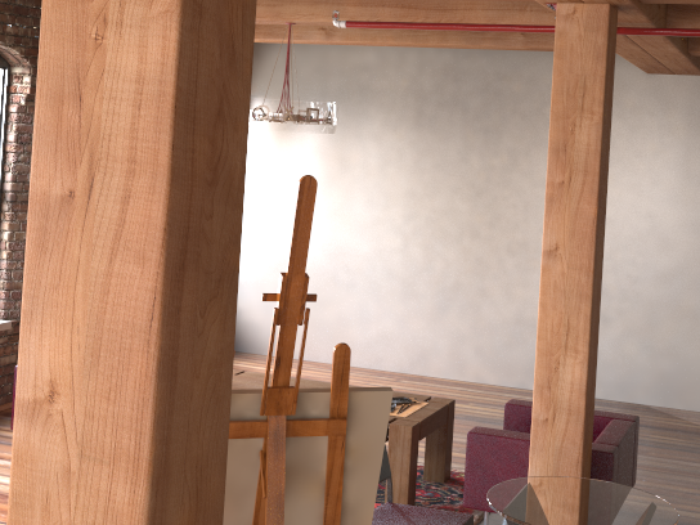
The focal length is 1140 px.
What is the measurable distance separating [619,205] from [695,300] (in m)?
1.11

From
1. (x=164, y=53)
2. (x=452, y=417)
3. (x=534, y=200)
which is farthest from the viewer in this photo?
(x=534, y=200)

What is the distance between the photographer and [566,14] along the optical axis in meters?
6.06

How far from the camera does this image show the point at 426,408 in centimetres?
756

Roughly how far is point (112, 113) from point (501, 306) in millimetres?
9333

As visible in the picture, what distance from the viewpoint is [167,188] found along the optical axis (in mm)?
2002

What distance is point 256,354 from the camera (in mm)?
12159

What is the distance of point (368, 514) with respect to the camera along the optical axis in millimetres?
3301

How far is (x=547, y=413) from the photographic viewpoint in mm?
6271

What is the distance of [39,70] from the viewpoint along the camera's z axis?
209 cm

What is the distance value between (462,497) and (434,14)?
128 inches

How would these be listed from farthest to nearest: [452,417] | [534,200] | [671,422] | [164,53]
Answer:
[534,200], [671,422], [452,417], [164,53]

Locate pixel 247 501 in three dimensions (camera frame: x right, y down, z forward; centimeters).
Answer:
(-27, 63, 317)

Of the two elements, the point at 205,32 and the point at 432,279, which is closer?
the point at 205,32

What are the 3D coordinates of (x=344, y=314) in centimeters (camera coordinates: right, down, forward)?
(-5, 52, 1178)

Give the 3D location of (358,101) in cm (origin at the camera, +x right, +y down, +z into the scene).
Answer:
(8, -165, 1155)

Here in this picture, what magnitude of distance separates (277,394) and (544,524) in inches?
60.7

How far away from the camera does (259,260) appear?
12.1m

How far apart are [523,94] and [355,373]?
319 centimetres

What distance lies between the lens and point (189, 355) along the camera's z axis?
7.00 ft

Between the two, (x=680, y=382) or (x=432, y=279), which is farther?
(x=432, y=279)

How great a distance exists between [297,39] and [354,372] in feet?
11.4

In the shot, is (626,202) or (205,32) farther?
(626,202)
